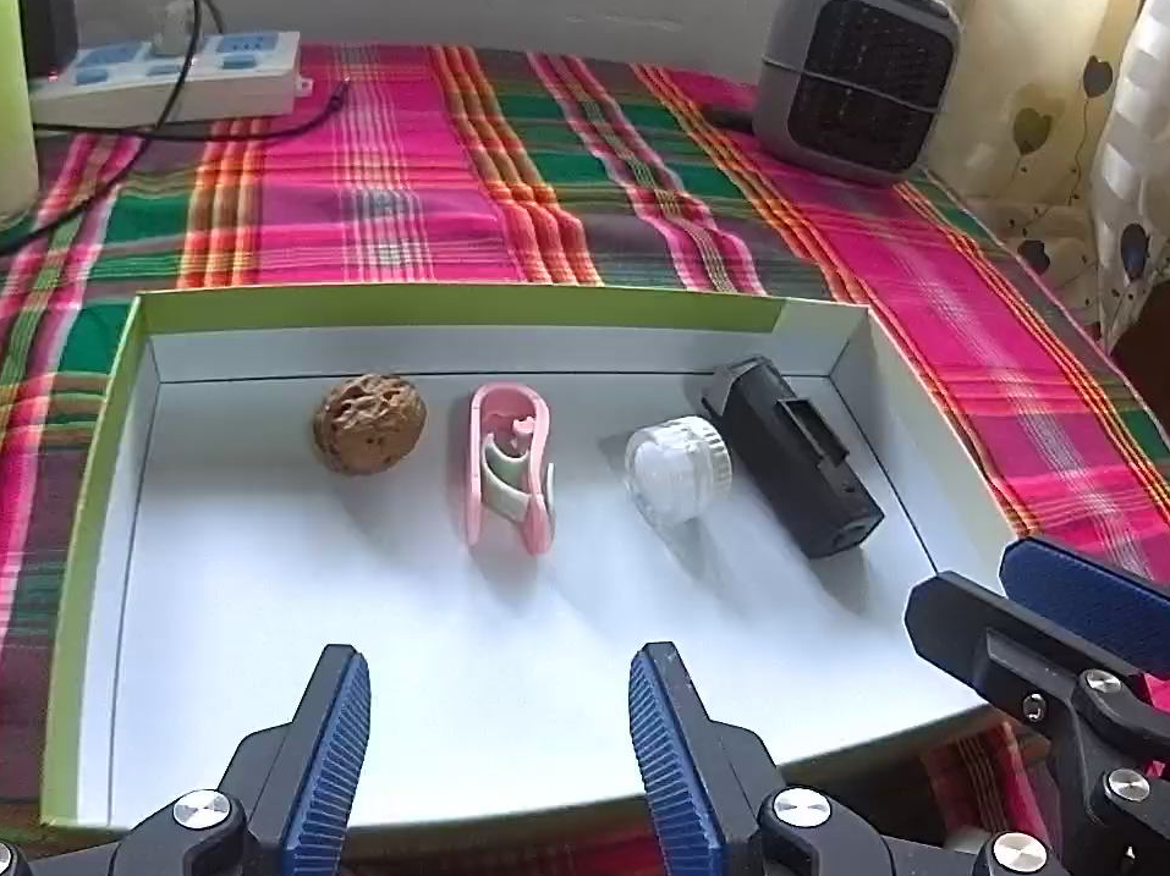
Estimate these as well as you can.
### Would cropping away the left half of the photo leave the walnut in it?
no

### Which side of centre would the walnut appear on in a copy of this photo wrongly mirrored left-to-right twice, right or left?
left

